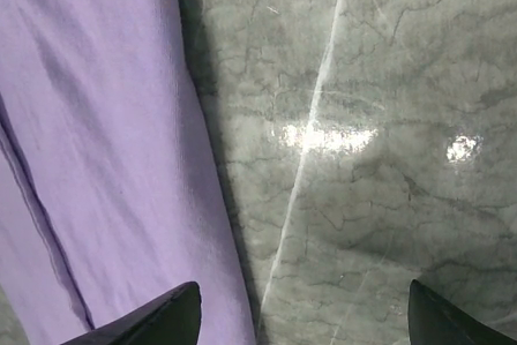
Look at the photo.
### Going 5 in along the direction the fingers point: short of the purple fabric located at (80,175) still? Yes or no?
No.

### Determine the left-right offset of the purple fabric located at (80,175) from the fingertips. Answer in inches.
left 4.4

